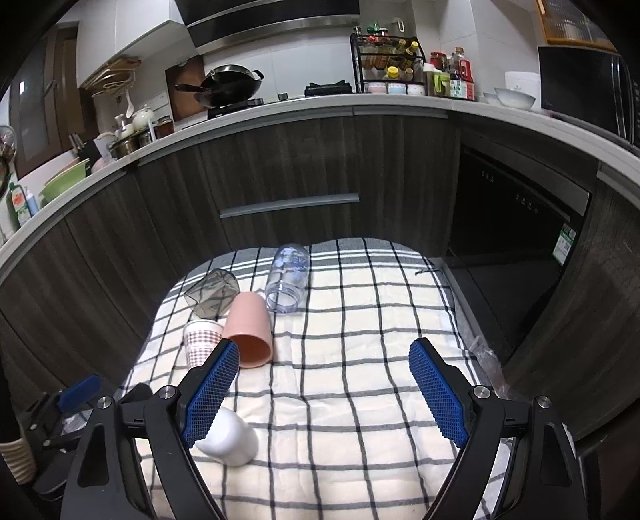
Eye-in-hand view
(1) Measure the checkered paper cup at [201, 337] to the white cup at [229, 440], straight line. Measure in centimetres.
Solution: 15.8
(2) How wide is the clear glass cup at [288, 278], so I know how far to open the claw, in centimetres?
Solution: 6.7
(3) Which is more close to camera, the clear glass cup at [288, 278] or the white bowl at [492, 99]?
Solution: clear glass cup
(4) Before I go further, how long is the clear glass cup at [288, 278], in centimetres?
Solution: 12.7
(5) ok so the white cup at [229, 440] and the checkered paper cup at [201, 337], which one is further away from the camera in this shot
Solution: checkered paper cup
